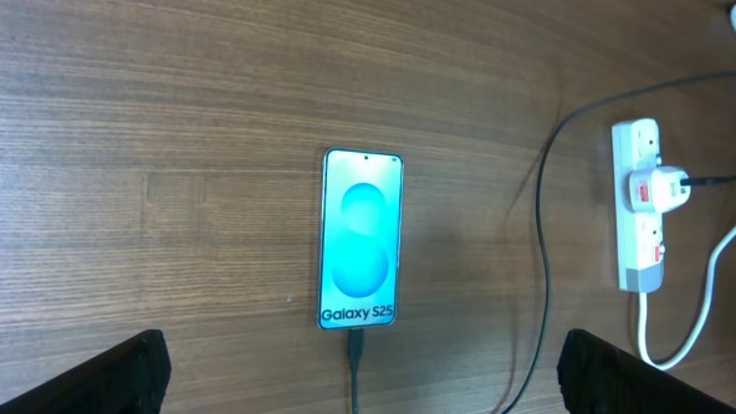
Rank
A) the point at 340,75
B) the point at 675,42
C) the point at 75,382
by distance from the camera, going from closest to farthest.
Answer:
the point at 75,382
the point at 340,75
the point at 675,42

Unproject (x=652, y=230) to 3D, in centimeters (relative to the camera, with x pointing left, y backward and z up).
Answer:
(-34.1, -47.9, -2.8)

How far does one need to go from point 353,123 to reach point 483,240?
6.89 inches

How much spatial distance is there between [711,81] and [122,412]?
0.764 metres

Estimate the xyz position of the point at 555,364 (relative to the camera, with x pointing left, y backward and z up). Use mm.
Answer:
(-212, -452, -179)

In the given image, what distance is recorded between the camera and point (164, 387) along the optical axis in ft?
0.310

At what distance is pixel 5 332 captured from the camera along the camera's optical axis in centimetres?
24.5

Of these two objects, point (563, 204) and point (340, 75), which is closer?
point (340, 75)

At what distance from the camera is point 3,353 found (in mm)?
245

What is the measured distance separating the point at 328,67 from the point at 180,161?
136mm

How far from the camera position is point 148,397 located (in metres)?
0.086

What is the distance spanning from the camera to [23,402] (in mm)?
60

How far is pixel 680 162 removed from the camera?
0.545 metres

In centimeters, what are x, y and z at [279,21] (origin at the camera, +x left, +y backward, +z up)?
(6.9, -31.1, 14.3)

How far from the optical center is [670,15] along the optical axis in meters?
0.526

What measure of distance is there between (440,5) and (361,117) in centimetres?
13.6

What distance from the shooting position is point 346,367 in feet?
1.125

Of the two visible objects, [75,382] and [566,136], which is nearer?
[75,382]

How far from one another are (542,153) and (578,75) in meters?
0.107

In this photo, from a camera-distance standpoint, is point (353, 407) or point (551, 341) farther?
point (551, 341)

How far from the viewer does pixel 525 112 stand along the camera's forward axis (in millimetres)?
420

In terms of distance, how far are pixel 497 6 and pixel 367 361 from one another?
363mm

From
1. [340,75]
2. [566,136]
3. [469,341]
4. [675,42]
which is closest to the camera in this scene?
[340,75]
